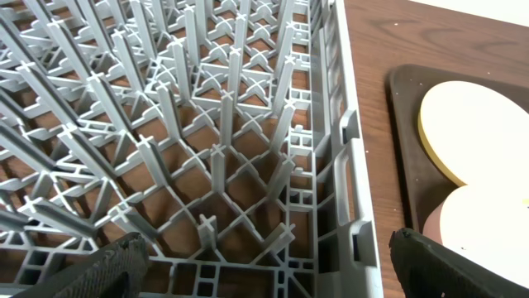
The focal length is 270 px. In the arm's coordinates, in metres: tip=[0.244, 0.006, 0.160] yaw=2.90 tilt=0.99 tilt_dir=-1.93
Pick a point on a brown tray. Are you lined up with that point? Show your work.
Brown tray: pixel (426, 187)
Going straight down, the gripper lands at: (232, 279)
Error right in the image ~ 0.221 m
Error up in the image ~ 0.101 m
Image right, in the arm's axes = (cos(yaw), sin(yaw)) = (cos(2.90), sin(2.90)) = (-0.971, 0.239)
Image up, in the arm's axes = (-sin(yaw), cos(yaw)) = (-0.239, -0.971)
Move = error right * image right + error up * image up = 0.221 * (-0.971, 0.239) + 0.101 * (-0.239, -0.971) = (-0.239, -0.045) m
New position = tip + move = (0.244, 0.006) + (-0.239, -0.045) = (0.005, -0.039) m
Distance to move = sqrt((-0.239)**2 + (-0.045)**2) = 0.243 m
Lined up (within 0.02 m)? 0.243 >= 0.02, so no
